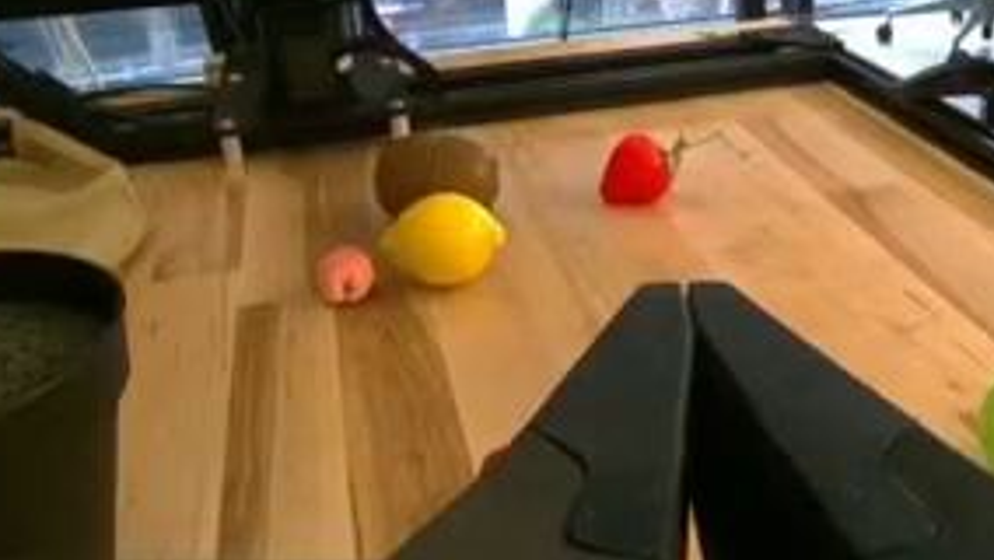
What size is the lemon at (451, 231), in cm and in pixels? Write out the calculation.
Real span ≈ 4.7 cm
Edges: (408, 275), (480, 203)
Span in pixels = √((480 - 408)² + (275 - 203)²) = 102 px
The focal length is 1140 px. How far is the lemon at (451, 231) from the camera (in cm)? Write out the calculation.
Distance = focal length × real span / span in pixels = 1140 × 4.7 / 102 = 52.5 cm
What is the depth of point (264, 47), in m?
0.722
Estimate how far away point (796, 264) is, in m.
0.547
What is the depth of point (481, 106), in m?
0.763
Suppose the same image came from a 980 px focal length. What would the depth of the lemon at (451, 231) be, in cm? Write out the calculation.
Distance = focal length × real span / span in pixels = 980 × 4.7 / 102 = 45.2 cm
